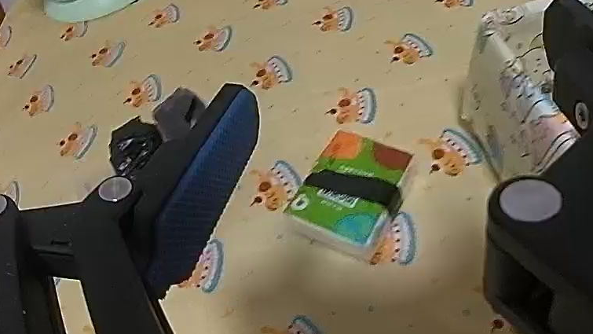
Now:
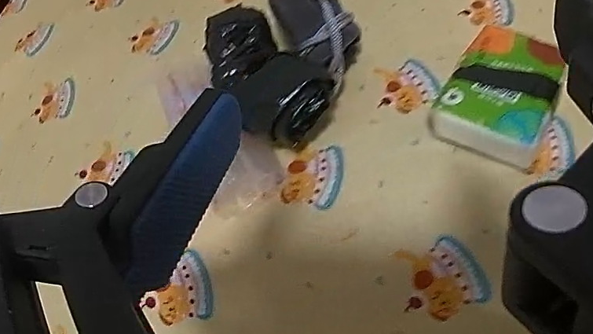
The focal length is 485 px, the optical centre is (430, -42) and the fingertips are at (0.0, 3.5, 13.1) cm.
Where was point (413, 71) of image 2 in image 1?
[282, 171]
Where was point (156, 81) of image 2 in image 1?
[79, 186]
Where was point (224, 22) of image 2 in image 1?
[123, 137]
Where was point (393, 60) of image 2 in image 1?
[266, 161]
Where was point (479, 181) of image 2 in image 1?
[328, 272]
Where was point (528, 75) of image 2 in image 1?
[369, 179]
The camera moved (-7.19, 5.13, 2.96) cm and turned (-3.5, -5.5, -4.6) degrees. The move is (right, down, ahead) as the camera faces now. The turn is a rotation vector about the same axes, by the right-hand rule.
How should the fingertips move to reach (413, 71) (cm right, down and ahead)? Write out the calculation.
Match in image 1: (282, 171)
Lens distortion: too large to triangulate
Estimated depth ~ 28.1 cm
Right of the camera = (x - centre x) * depth / focal length = (413 - 430) * 28.1 / 485 = -1.0 cm
Down from the camera = (y - centre y) * depth / focal length = (71 - (-42)) * 28.1 / 485 = 6.5 cm
From the fingertips = (right, down, depth) - fingertips = (-1.0, 6.5, 28.1) - (0.0, 3.5, 13.1) = (-1.0, 3.0, 15.0) cm
Is that point where the fingertips would close? no
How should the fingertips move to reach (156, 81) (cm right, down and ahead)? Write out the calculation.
Match in image 1: (79, 186)
Lens distortion: too large to triangulate
Estimated depth ~ 26.4 cm
Right of the camera ~ -17.3 cm
Down from the camera ~ 7.7 cm
From the fingertips = (right, down, depth) - fingertips = (-17.3, 7.7, 26.4) - (0.0, 3.5, 13.1) = (-17.3, 4.2, 13.3) cm
Is that point where the fingertips would close? no
